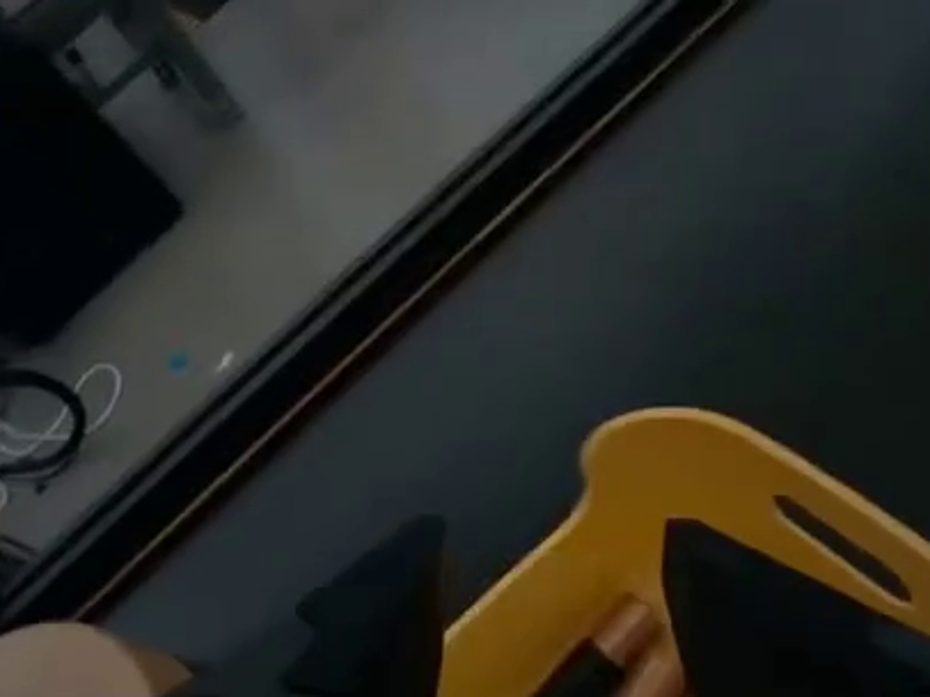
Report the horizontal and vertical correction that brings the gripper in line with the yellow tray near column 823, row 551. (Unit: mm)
Right: 62 millimetres, then down: 25 millimetres.
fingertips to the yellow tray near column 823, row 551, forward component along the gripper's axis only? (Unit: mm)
~43 millimetres.
